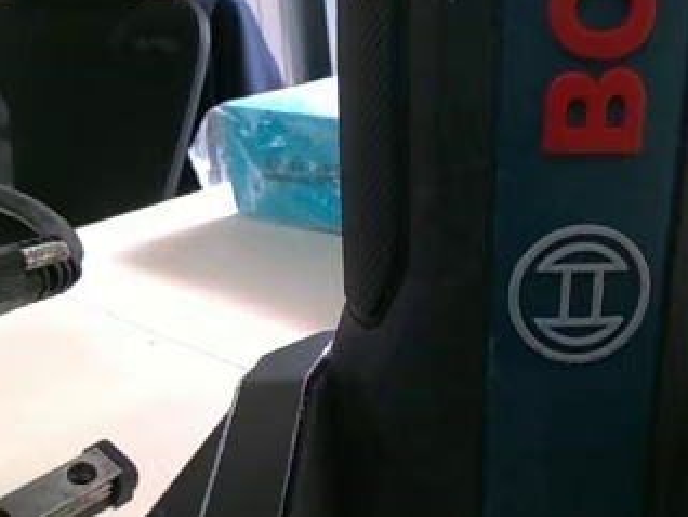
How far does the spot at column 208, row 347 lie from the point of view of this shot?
50.9 cm
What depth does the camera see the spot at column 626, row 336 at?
6.7 cm
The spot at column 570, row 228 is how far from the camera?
6.4 cm
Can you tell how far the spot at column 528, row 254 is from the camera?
6.5 cm
